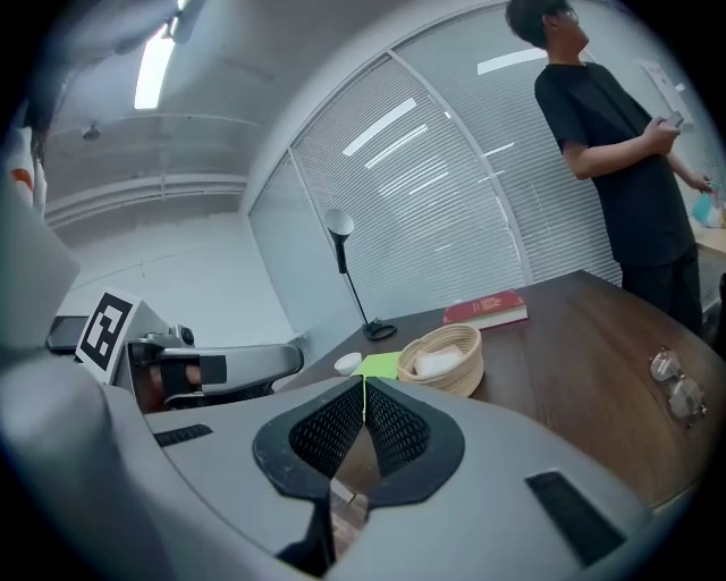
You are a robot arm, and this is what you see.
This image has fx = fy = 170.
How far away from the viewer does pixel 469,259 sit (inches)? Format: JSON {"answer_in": 30}
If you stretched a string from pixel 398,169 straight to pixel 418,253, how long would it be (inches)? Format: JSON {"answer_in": 19}
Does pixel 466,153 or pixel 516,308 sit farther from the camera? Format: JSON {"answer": "pixel 466,153"}
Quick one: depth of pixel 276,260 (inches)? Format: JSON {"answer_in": 66}
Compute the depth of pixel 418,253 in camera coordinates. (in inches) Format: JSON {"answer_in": 36}
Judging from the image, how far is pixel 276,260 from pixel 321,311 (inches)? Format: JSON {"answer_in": 30}
